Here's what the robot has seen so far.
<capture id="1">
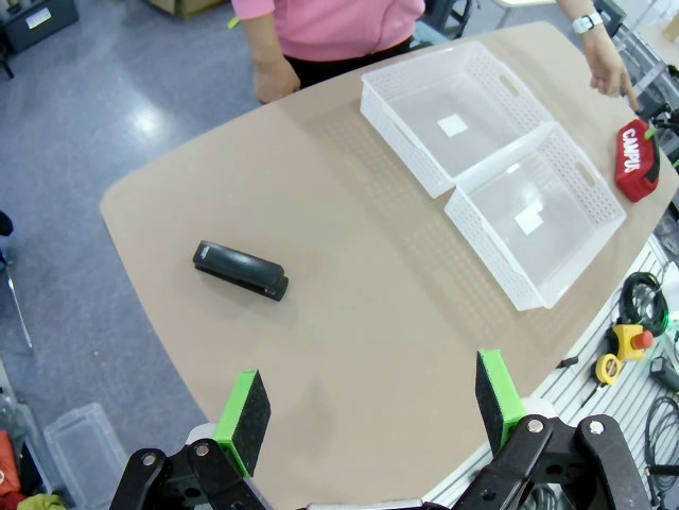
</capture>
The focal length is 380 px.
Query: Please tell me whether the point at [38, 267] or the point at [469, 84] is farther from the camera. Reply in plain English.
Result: Out of the point at [38, 267] and the point at [469, 84], the one further from the camera is the point at [38, 267].
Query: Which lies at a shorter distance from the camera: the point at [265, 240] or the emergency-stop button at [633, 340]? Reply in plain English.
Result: Looking at the point at [265, 240] and the emergency-stop button at [633, 340], what sits nearer the lens is the point at [265, 240].
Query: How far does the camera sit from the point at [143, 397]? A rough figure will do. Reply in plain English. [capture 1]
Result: The range from the camera to the point at [143, 397] is 120 centimetres.
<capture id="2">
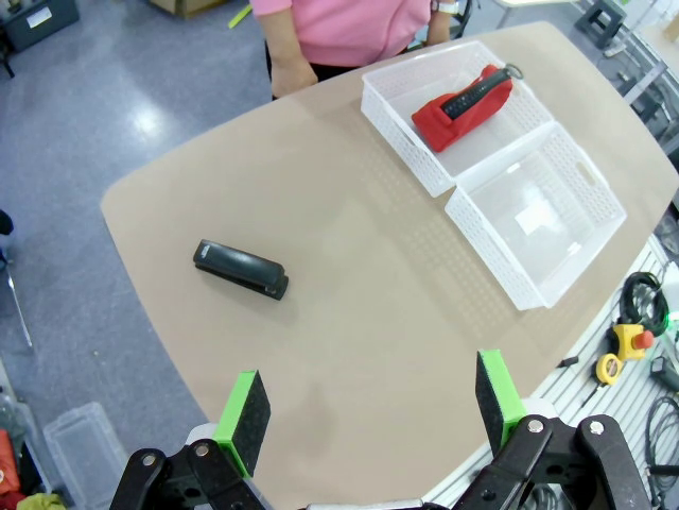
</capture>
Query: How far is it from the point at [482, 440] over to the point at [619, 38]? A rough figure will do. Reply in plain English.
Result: The distance from the point at [482, 440] to the point at [619, 38] is 366 centimetres.
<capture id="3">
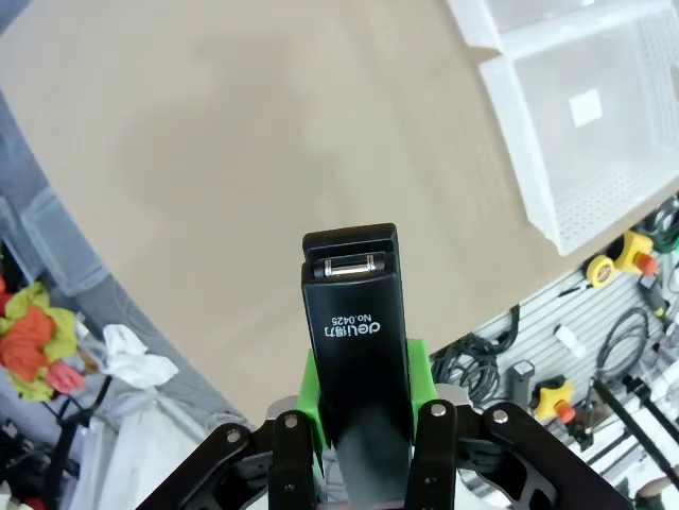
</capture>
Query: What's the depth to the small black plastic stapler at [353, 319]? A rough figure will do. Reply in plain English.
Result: The depth of the small black plastic stapler at [353, 319] is 11 centimetres.
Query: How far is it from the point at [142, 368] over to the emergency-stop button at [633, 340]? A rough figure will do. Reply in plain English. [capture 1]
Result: The emergency-stop button at [633, 340] lies at a distance from the point at [142, 368] of about 148 centimetres.
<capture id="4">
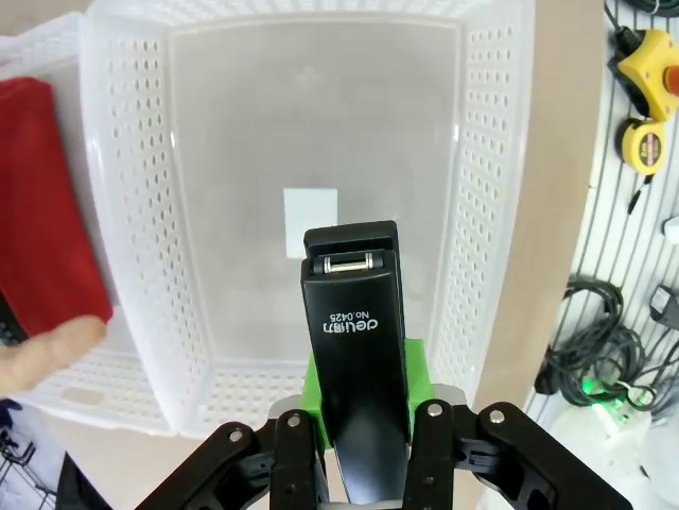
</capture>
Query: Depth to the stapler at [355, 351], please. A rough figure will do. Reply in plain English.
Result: Judging by eye, the stapler at [355, 351] is 11 centimetres from the camera.
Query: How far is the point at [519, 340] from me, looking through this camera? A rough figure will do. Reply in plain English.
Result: The distance between the lens and the point at [519, 340] is 31 centimetres.
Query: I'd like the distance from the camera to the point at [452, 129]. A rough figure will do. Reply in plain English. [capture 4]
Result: Judging by eye, the point at [452, 129] is 23 centimetres from the camera.
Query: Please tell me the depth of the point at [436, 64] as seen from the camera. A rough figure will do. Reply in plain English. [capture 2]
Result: The point at [436, 64] is at a depth of 61 centimetres.
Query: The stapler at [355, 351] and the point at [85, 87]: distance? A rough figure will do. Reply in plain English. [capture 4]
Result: Measured point to point, the stapler at [355, 351] and the point at [85, 87] are 17 centimetres apart.
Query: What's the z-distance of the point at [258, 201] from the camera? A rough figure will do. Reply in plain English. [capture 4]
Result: The range from the camera to the point at [258, 201] is 25 centimetres.
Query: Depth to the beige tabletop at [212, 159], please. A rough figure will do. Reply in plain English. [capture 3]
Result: In camera coordinates, the beige tabletop at [212, 159] has a depth of 34 centimetres.
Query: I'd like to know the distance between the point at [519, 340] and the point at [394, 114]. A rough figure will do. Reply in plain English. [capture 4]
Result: Measured in 3D, the distance from the point at [519, 340] to the point at [394, 114] is 22 centimetres.
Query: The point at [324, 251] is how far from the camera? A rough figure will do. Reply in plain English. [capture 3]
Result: The point at [324, 251] appears at a camera distance of 11 centimetres.
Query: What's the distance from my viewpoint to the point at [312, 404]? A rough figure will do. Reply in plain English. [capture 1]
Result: The camera's distance to the point at [312, 404] comes out to 45 centimetres.
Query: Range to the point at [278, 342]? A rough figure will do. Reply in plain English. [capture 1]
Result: The estimated depth of the point at [278, 342] from the camera is 47 centimetres.
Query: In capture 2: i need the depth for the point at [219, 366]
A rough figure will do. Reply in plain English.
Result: Looking through the camera, the point at [219, 366] is about 44 centimetres away.
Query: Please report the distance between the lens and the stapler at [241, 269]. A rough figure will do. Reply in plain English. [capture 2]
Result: The camera sees the stapler at [241, 269] at a depth of 43 centimetres.
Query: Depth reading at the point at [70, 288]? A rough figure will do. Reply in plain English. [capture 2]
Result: The point at [70, 288] lies at roughly 127 centimetres from the camera.
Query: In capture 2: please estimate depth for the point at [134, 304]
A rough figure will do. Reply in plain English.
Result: Seen from the camera, the point at [134, 304] lies at a depth of 130 centimetres.
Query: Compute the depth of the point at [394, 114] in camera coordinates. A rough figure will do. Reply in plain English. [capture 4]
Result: The point at [394, 114] lies at roughly 23 centimetres from the camera.
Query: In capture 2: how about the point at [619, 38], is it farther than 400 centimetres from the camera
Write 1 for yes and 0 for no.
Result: 0
